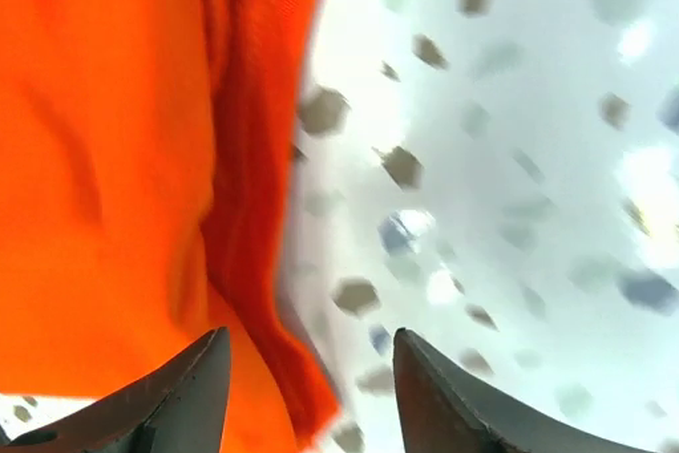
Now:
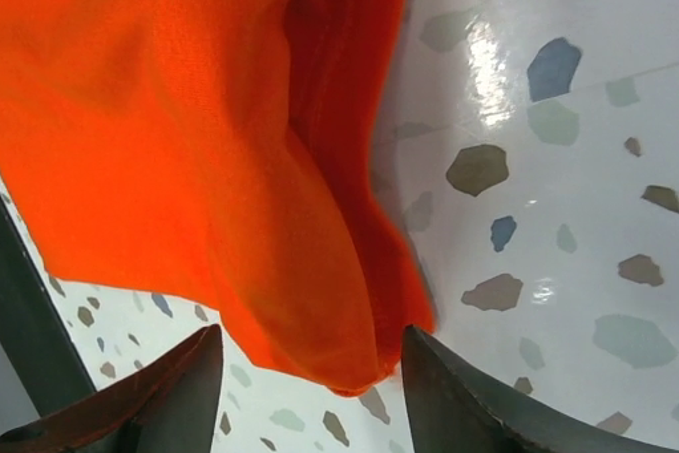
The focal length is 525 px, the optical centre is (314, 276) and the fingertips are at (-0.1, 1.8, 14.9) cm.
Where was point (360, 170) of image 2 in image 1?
[266, 309]
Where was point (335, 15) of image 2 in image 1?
[236, 192]
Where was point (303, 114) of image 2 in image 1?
[219, 271]
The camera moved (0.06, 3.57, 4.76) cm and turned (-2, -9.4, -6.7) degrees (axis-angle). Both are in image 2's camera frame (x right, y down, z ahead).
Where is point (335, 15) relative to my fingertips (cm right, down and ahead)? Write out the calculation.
In image 1: (236, 192)
Lens distortion: small
With the camera's turn undone = (236, 192) rotated by (2, 9.4, 6.7) degrees = (334, 170)
Parallax in y = 170 - 15 = 155 px
Pixels from centre = 170 - 276 = -106 px
Depth = (focal length · move down - pixels from centre · move ahead) / parallax = (525 · 3.57 - (-106) · 4.76) / 155 = (1874.25 - (-504.56)) / 155 = 2378.81 / 155 = 15.3 cm
Right of the camera = (x - centre x) · depth / focal length = (335 - 314) · 15.3 / 525 = 0.6 cm
Down from the camera = (y - centre y) · depth / focal length = (15 - 276) · 15.3 / 525 = -7.6 cm
Offset = (right, down, depth) - fingertips = (0.6, -7.6, 15.3) - (-0.1, 1.8, 14.9) = (0.7, -9.4, 0.4) cm
Is that point where the fingertips would close? no
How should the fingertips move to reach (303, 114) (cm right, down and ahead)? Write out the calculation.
In image 1: (219, 271)
Lens distortion: small
With the camera's turn undone = (219, 271) rotated by (2, 9.4, 6.7) degrees = (308, 247)
Parallax in y = 247 - 114 = 133 px
Pixels from centre = 247 - 276 = -29 px
Depth = (focal length · move down - pixels from centre · move ahead) / parallax = (525 · 3.57 - (-29) · 4.76) / 133 = (1874.25 - (-138.04)) / 133 = 2012.29 / 133 = 15.1 cm
Right of the camera = (x - centre x) · depth / focal length = (303 - 314) · 15.1 / 525 = -0.3 cm
Down from the camera = (y - centre y) · depth / focal length = (114 - 276) · 15.1 / 525 = -4.7 cm
Offset = (right, down, depth) - fingertips = (-0.3, -4.7, 15.1) - (-0.1, 1.8, 14.9) = (-0.2, -6.5, 0.2) cm
Is that point where the fingertips would close? no
